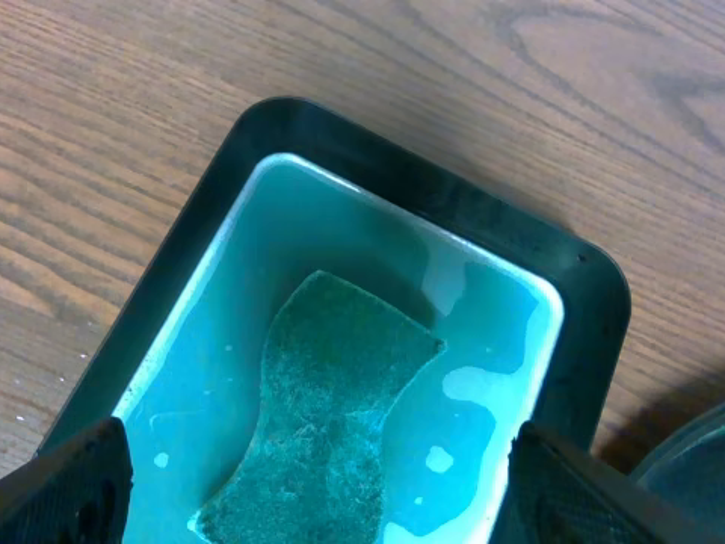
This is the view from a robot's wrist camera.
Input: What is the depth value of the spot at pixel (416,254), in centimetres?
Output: 24.4 centimetres
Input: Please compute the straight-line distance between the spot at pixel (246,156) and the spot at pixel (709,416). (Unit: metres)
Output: 0.263 metres
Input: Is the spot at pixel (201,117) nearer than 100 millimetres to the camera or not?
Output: nope
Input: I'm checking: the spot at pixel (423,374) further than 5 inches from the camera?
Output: yep
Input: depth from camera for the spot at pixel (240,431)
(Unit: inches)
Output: 8.2 inches
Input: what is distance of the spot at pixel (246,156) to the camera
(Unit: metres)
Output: 0.223 metres
